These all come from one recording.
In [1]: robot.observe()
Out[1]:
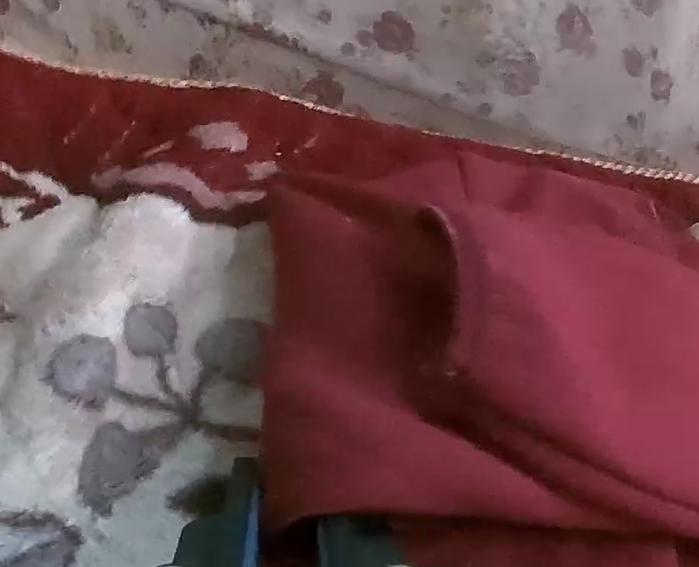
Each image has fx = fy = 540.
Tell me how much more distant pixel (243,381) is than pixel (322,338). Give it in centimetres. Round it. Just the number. 2
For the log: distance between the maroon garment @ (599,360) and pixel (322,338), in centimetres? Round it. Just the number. 7
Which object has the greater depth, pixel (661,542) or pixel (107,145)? pixel (107,145)
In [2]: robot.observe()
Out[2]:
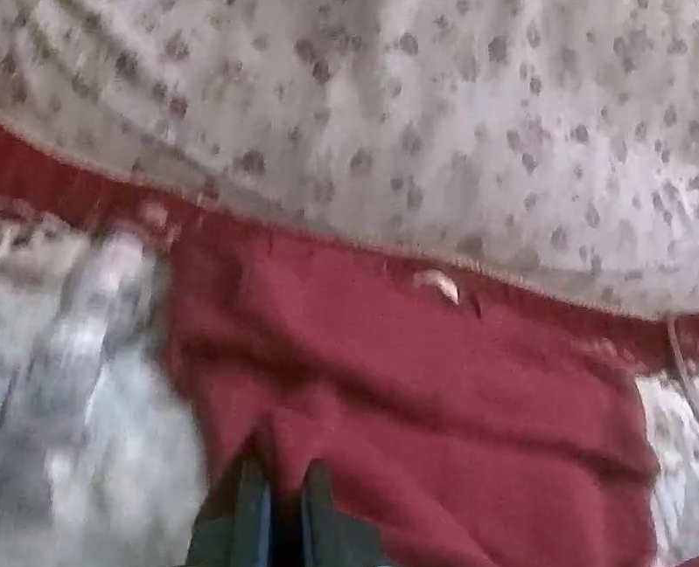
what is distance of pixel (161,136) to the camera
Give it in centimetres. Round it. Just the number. 50
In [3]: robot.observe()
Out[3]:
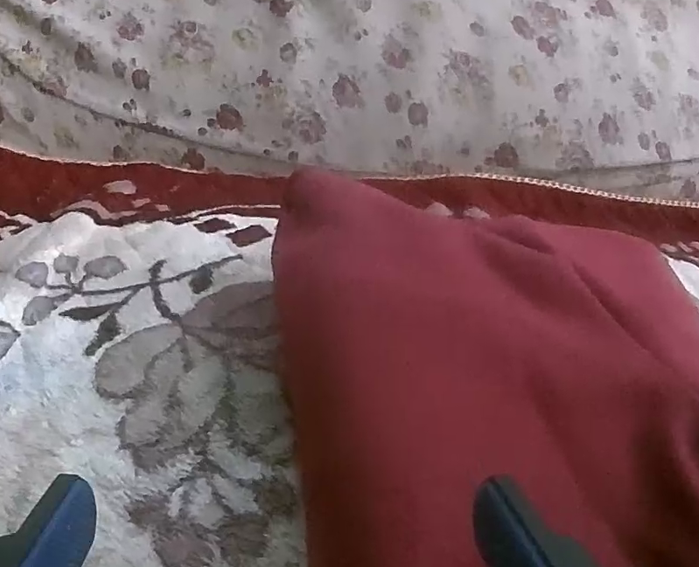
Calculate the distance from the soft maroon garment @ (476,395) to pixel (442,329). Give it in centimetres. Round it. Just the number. 3
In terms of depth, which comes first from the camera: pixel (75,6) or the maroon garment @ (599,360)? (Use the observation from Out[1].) maroon garment @ (599,360)
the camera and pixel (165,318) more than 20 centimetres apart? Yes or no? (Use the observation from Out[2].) Yes
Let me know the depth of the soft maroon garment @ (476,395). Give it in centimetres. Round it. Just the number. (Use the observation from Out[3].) 17
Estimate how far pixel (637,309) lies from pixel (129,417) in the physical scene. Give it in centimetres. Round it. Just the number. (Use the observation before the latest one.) 67
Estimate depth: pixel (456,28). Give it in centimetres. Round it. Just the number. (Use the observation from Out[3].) 46
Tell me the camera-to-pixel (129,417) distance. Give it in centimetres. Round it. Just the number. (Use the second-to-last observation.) 28
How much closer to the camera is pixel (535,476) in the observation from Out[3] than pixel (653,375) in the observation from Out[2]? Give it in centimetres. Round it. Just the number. 43
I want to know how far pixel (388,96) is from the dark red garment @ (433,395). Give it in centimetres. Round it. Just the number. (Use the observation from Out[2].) 33
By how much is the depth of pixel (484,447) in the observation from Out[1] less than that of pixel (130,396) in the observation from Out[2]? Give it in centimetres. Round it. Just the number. 18
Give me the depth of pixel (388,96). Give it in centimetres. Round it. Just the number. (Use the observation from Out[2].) 54
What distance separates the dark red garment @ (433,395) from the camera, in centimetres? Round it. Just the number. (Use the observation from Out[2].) 36
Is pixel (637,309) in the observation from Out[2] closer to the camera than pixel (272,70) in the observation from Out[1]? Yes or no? No
